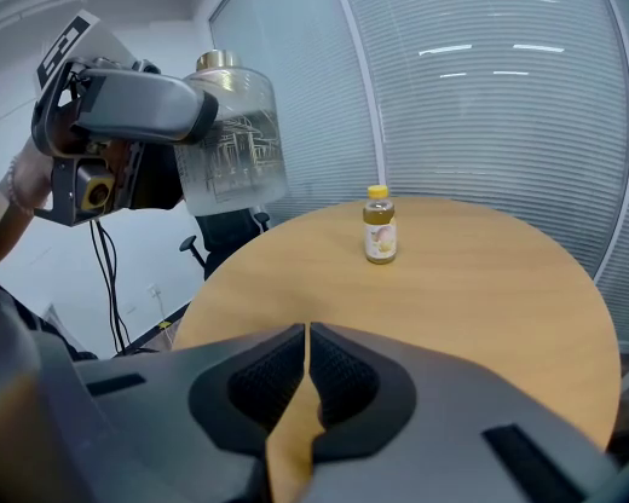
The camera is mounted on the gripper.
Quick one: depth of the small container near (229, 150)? It's 7 centimetres away.
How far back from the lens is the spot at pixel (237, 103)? The depth is 7 centimetres.
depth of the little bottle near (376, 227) The depth is 36 centimetres.
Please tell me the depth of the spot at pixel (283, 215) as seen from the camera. Roughly 140 centimetres from the viewpoint.
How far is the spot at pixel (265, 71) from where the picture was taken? The depth is 77 centimetres.
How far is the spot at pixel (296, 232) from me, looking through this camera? Maybe 65 centimetres.
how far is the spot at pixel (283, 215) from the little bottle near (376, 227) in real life Best guess: 113 centimetres.
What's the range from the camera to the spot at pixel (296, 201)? Close to 122 centimetres.
